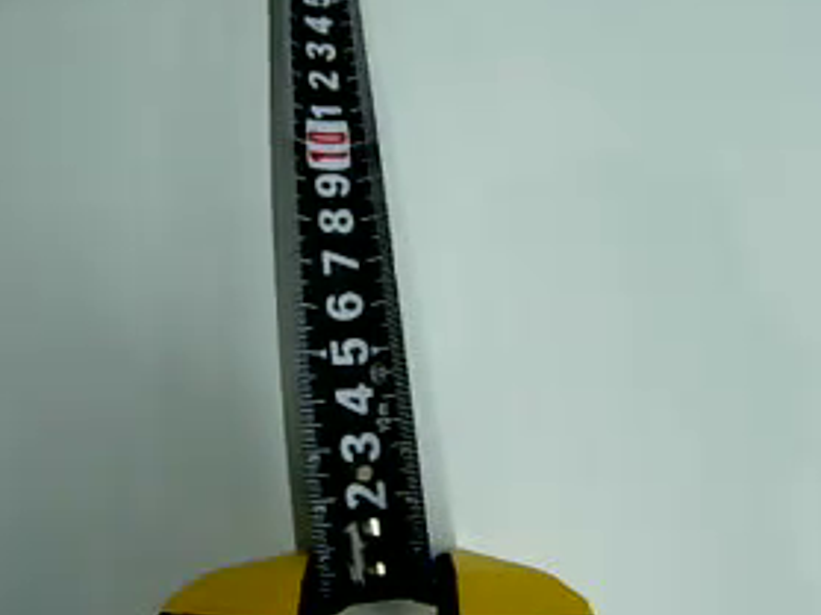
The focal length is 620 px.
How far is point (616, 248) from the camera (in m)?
0.146
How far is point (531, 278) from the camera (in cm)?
14.4
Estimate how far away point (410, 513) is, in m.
0.110
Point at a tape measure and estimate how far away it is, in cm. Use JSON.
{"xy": [342, 322], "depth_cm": 12.2}
